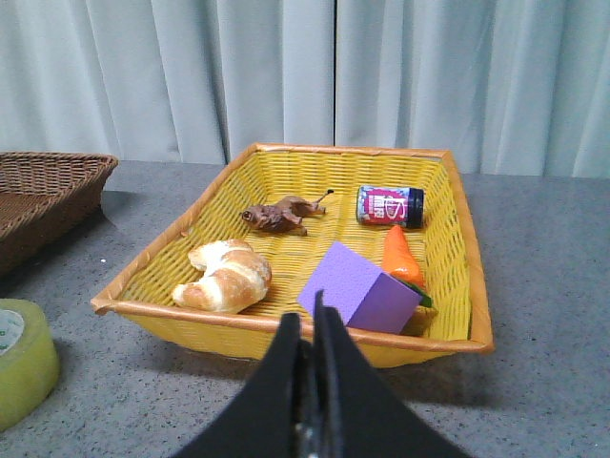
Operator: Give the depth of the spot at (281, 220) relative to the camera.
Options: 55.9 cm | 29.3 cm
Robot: 55.9 cm
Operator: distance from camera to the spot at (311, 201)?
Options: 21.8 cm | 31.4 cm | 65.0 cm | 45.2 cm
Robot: 65.0 cm
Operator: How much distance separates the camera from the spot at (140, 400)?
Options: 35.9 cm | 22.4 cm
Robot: 35.9 cm
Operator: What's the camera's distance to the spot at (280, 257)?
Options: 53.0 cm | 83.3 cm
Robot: 53.0 cm
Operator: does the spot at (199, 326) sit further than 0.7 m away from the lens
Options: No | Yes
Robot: No
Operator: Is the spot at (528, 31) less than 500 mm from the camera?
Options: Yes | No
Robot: No
